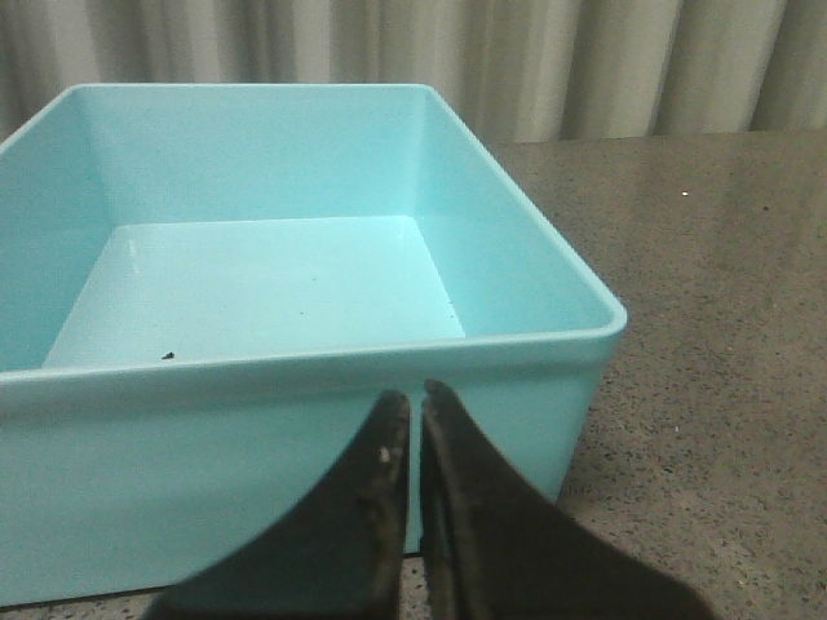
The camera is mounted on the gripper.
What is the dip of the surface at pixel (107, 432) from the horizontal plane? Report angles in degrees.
~87°

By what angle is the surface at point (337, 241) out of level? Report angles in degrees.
~0°

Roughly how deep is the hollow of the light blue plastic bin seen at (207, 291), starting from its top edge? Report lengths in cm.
~10.0 centimetres

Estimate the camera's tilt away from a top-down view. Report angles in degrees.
~58°

